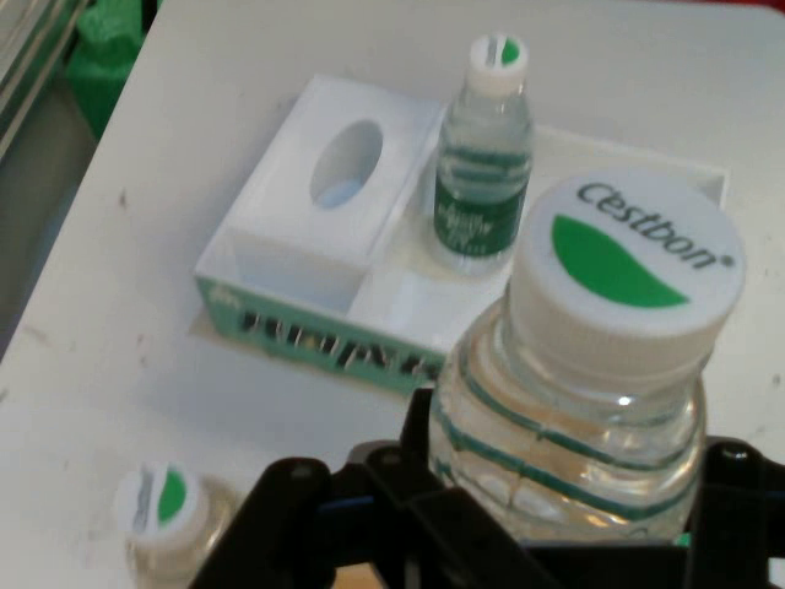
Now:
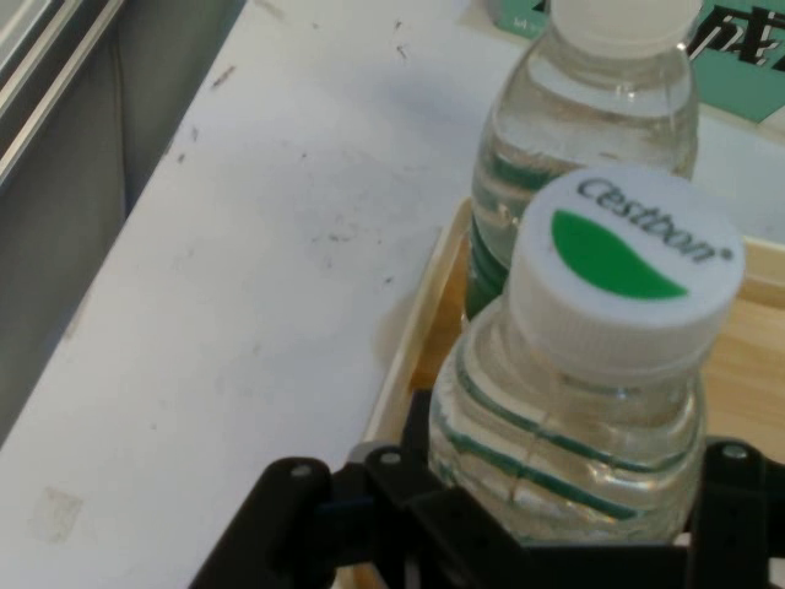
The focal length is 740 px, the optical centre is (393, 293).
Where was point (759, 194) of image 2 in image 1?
hidden
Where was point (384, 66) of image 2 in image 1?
[125, 397]
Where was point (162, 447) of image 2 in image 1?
out of view
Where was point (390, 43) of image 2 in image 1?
[130, 375]
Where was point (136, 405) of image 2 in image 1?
out of view
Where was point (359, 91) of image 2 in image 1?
[105, 423]
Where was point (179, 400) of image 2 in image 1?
out of view
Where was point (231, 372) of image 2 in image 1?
out of view
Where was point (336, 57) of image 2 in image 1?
[86, 393]
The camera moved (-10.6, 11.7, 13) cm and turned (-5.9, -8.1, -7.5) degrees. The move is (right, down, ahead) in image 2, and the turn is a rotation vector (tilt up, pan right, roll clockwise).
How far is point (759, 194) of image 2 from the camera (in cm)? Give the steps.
In image 1: hidden, so can't triangulate
Depth by eye: about 33.7 cm
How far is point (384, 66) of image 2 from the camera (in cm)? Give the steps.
In image 1: (125, 397)
Lens distortion: small
Corrected for the turn = (125, 397) rotated by (5.9, 8.1, 7.5) degrees = (234, 290)
Parallax in y = 290 - 66 = 224 px
Pixels from centre = 290 - 293 = -3 px
Depth = (focal length * move down - pixels from centre * move ahead) / parallax = (740 * 11.7 - (-3) * 13) / 224 = (8658 - (-39)) / 224 = 8697 / 224 = 38.8 cm
